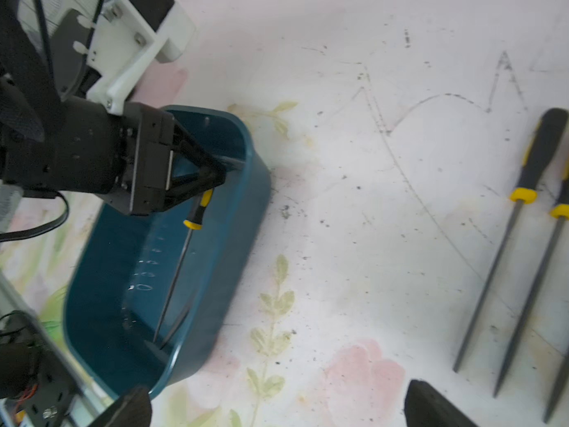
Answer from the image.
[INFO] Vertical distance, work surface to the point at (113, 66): 14.3 cm
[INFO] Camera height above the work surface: 23.7 cm
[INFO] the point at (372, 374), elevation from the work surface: 0.0 cm
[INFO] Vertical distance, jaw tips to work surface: 14.2 cm
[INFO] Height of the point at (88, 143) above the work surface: 15.0 cm
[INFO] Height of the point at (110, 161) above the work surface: 13.6 cm
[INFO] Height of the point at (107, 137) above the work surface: 14.2 cm
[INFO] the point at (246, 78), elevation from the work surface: 0.0 cm
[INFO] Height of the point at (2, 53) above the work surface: 20.0 cm
